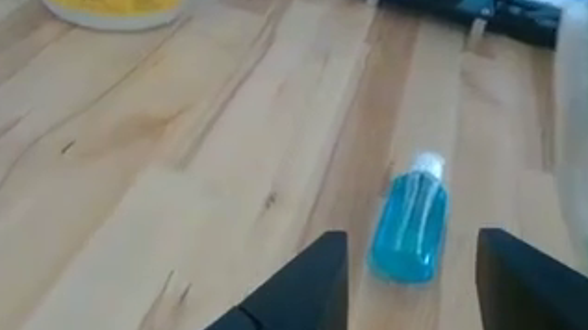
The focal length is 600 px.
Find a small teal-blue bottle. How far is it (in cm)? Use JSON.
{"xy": [410, 227], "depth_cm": 32.2}
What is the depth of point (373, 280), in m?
0.310
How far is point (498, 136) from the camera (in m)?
0.448
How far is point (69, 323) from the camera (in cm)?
25.3
